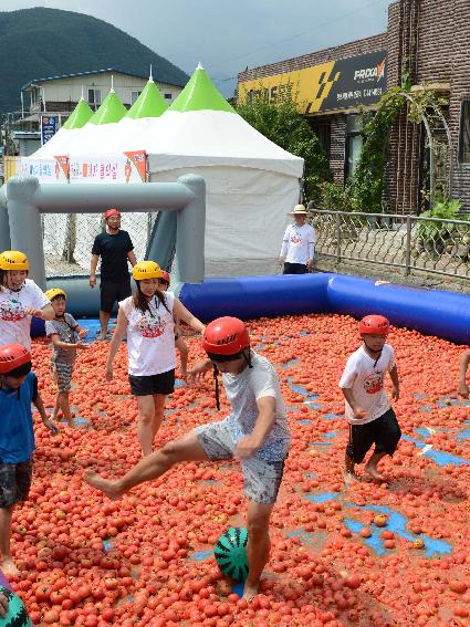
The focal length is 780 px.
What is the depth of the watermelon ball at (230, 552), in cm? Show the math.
Opposite edges: (234, 526), (235, 582)
True span: about 39.3 cm
Span in the image = sqrt((235 - 234)^2 + (582 - 526)^2) = 56 px
Distance from the camera = focal length * true span / span in the image = 780 * 39.3 / 56 = 547.4 cm
